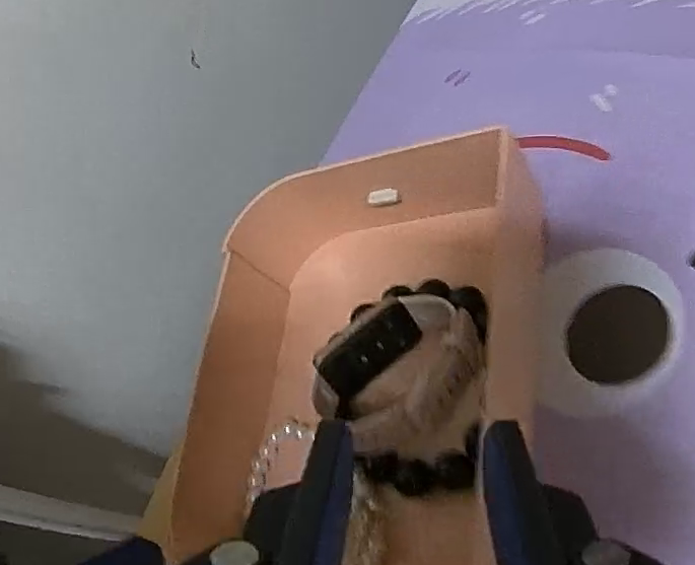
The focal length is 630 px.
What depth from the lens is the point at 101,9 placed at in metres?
0.682

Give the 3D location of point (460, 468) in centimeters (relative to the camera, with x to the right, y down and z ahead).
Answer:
(3.9, 6.5, 20.9)

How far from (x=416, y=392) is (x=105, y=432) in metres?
0.742

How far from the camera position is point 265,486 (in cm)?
26.3

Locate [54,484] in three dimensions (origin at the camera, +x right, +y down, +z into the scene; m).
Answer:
(-0.425, 0.285, 0.786)

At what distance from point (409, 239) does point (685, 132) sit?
13.3 cm

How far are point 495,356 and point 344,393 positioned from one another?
7.4 cm

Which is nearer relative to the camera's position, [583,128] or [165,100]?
[583,128]

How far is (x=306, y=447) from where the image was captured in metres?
0.258

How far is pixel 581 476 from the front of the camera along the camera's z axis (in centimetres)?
19.5

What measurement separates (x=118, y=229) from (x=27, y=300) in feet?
0.505

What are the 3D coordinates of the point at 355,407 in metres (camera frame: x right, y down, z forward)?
(0.003, 0.048, 0.238)

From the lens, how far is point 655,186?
9.03 inches

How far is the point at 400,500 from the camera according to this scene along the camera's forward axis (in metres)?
0.223

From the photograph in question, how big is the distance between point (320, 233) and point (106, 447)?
2.260 ft

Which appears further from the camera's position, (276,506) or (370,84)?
(370,84)

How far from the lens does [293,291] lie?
1.010 ft

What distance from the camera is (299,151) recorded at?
97.5cm

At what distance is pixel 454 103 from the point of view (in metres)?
0.315

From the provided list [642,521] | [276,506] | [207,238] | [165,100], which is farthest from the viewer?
[207,238]

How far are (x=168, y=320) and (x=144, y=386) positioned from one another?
0.105 m

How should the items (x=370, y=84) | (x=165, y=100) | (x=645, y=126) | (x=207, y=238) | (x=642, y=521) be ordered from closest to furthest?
1. (x=642, y=521)
2. (x=645, y=126)
3. (x=370, y=84)
4. (x=165, y=100)
5. (x=207, y=238)
